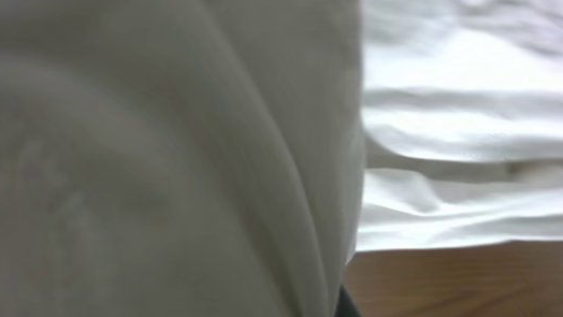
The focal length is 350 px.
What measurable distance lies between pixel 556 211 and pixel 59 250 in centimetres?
27.7

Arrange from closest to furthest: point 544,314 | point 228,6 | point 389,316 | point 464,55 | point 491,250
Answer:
1. point 228,6
2. point 464,55
3. point 491,250
4. point 389,316
5. point 544,314

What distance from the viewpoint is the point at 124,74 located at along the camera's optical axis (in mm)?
138

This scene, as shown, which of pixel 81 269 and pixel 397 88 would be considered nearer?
pixel 81 269

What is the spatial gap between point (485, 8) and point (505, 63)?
0.033 metres

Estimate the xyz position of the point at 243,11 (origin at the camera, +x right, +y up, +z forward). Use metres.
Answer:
(-0.014, 0.055, 0.134)

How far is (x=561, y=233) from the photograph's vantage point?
243 mm

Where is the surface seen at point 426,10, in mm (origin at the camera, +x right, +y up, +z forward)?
(59, 61, 140)

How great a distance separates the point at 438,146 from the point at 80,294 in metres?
0.177

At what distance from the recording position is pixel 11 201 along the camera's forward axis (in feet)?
0.445

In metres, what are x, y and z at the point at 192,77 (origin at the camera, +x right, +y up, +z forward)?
(-0.034, 0.031, 0.140)

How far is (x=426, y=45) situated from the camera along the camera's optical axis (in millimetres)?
150

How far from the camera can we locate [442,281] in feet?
0.864

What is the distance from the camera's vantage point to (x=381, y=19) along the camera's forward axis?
141 mm

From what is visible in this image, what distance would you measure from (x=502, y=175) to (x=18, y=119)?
0.236 m

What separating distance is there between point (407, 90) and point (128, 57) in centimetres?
12.1

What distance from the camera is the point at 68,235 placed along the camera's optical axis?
0.136 m

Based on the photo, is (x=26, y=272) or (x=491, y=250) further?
(x=491, y=250)

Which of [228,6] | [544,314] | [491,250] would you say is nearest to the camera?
[228,6]

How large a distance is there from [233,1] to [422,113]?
0.104 meters

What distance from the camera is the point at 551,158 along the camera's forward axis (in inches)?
7.52

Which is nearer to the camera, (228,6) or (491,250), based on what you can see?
(228,6)

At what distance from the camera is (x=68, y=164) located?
13.7cm
